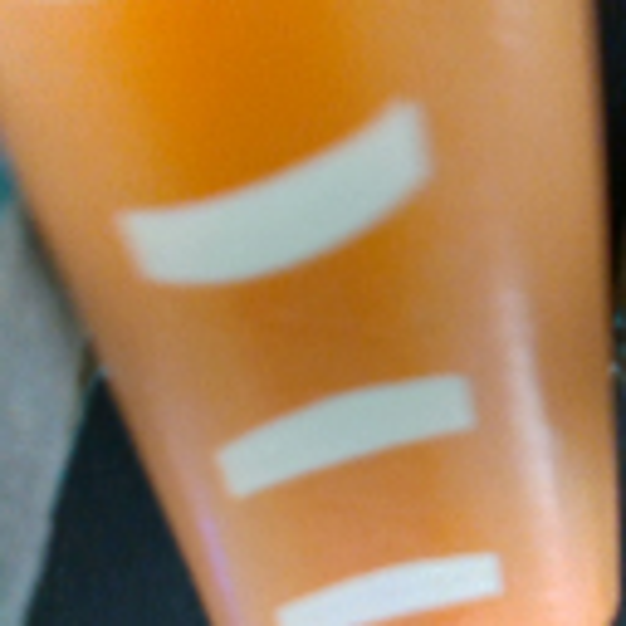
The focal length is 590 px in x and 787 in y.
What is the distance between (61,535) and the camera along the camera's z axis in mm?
76

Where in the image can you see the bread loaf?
(344,320)
